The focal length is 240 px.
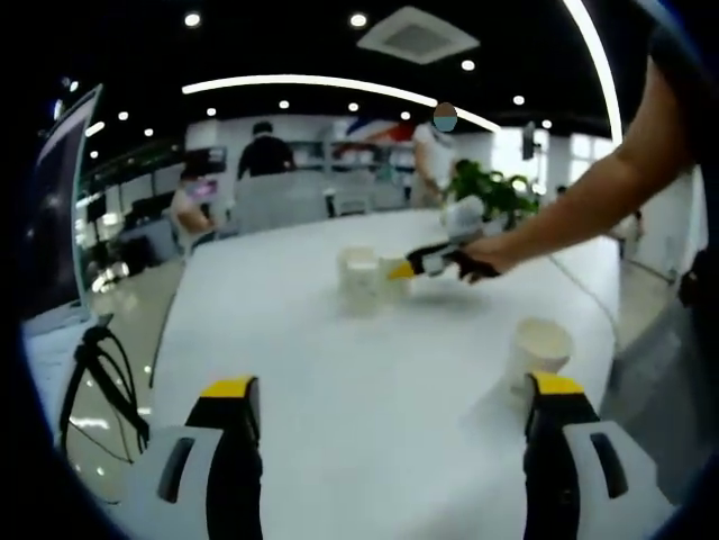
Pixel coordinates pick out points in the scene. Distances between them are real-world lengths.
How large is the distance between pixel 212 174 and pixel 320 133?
317.9cm

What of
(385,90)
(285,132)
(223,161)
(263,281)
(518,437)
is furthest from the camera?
(285,132)

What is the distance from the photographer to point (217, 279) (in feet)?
1.697

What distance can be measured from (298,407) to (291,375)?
54 millimetres

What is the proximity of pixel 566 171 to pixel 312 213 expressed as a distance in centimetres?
557.7

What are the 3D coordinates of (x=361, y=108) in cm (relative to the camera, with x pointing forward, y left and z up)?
(477.7, 53.8, 408.8)

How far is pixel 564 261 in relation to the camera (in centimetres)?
67.9

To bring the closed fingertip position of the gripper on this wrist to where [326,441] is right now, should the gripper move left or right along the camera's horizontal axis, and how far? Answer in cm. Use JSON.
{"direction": "left", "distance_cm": 5.4}

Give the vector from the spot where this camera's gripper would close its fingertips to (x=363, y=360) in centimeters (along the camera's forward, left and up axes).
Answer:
(17.9, 2.4, -6.0)

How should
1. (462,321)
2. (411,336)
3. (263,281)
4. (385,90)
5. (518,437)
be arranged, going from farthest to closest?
1. (385,90)
2. (263,281)
3. (462,321)
4. (411,336)
5. (518,437)

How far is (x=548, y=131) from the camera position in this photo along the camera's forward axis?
149.48 inches

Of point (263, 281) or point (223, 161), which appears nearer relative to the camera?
point (263, 281)

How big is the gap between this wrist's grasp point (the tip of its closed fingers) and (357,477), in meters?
0.133

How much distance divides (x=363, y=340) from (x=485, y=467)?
24.1 centimetres

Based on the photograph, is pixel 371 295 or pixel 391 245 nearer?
pixel 371 295

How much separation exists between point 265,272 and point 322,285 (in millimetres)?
184

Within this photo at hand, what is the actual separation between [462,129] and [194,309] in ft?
23.998

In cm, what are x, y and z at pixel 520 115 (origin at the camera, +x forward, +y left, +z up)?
(366.7, -297.9, 349.2)

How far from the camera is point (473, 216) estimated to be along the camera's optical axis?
1.210 feet

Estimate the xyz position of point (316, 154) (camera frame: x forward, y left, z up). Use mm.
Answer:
(4634, 1472, 2676)

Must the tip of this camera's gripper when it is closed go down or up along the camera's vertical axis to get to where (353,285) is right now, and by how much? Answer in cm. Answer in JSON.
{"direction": "up", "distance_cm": 3.7}

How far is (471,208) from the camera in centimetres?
36.6

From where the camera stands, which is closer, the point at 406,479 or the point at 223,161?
the point at 406,479

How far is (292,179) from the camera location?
1.051 meters

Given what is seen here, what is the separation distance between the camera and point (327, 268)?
590mm

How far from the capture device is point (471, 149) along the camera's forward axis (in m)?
5.676

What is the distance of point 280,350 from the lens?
0.310 m
